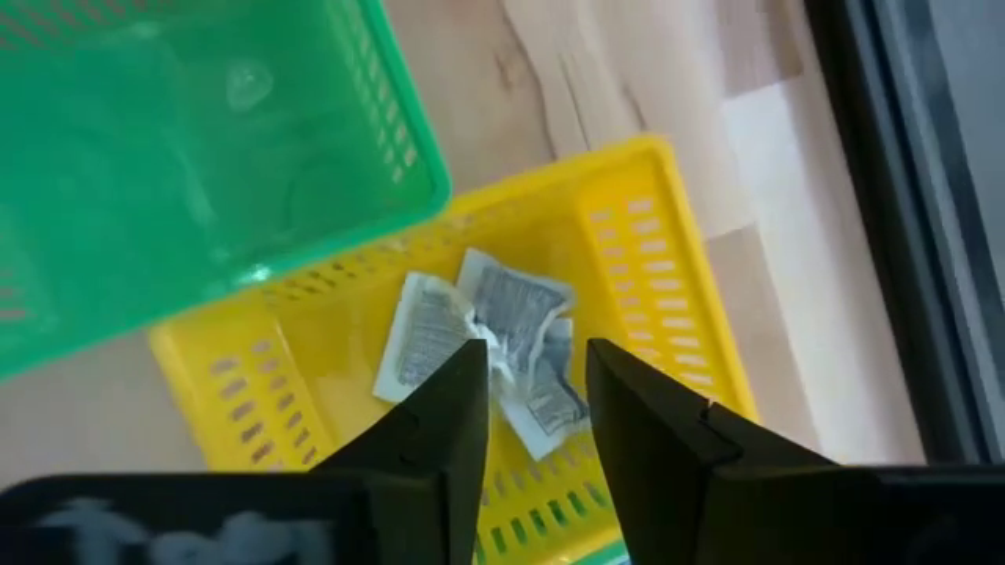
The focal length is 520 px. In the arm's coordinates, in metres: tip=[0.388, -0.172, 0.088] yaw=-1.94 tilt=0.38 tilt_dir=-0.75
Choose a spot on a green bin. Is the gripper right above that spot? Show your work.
Green bin: pixel (217, 146)
Where the gripper would land: (492, 330)
Error right in the picture ≈ -0.100 m
Error up in the picture ≈ 0.066 m
Picture right, in the arm's axes = (cos(yaw), sin(yaw)) = (cos(-1.94), sin(-1.94)) = (-0.361, -0.933)
Picture up, in the arm's axes = (-sin(yaw), cos(yaw)) = (0.933, -0.361)
Move = error right · picture right + error up · picture up = -0.100 · (-0.361, -0.933) + 0.066 · (0.933, -0.361) = (0.098, 0.069) m
New position = tip + move = (0.388, -0.172) + (0.098, 0.069) = (0.486, -0.103) m
Distance to move = √(0.098² + 0.069²) = 0.120 m
Lined up (within 0.02 m)? 0.120 ≥ 0.02, so no
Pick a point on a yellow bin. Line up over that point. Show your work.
Yellow bin: pixel (270, 355)
Where the gripper would land: (492, 330)
Error right in the picture ≈ -0.079 m
Error up in the picture ≈ -0.007 m
Picture right, in the arm's axes = (cos(yaw), sin(yaw)) = (cos(-1.94), sin(-1.94)) = (-0.361, -0.933)
Picture up, in the arm's axes = (-sin(yaw), cos(yaw)) = (0.933, -0.361)
Move = error right · picture right + error up · picture up = -0.079 · (-0.361, -0.933) + (-0.007) · (0.933, -0.361) = (0.022, 0.076) m
New position = tip + move = (0.388, -0.172) + (0.022, 0.076) = (0.410, -0.096) m
Distance to move = √(0.022² + 0.076²) = 0.079 m
Lined up before moving (within 0.02 m)? 0.079 ≥ 0.02, so no
